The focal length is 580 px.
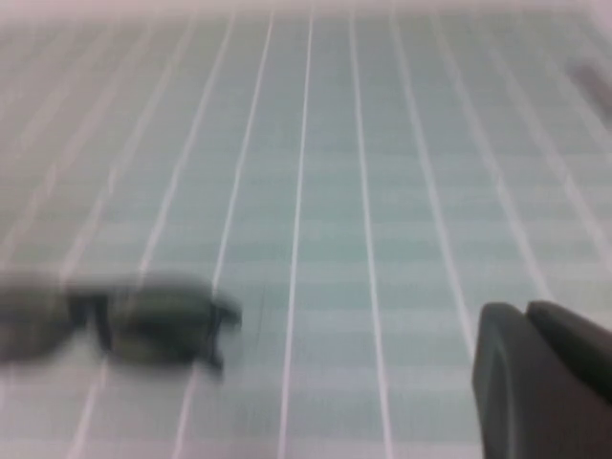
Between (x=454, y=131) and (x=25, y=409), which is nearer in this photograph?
(x=25, y=409)

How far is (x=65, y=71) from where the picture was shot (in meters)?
0.600

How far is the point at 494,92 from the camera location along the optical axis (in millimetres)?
535

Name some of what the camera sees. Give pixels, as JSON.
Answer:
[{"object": "glasses", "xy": [125, 316]}]

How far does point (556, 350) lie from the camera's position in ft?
0.316

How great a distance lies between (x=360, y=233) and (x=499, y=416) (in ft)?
0.950

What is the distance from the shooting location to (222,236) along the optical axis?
1.275 feet

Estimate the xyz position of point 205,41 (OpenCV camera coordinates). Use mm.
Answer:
(-111, -225, 654)

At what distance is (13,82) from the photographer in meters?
0.583

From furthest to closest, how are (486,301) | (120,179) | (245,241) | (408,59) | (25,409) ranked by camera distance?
(408,59)
(120,179)
(245,241)
(486,301)
(25,409)

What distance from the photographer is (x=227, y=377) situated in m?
0.300

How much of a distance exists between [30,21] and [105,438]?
0.620 meters

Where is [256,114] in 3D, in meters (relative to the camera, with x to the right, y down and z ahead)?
(-0.042, -0.115, 0.521)

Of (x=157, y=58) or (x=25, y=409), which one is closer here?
(x=25, y=409)

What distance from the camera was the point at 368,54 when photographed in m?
0.612

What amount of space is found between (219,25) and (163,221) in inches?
14.83

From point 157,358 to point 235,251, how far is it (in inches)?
3.69

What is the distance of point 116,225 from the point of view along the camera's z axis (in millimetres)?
402
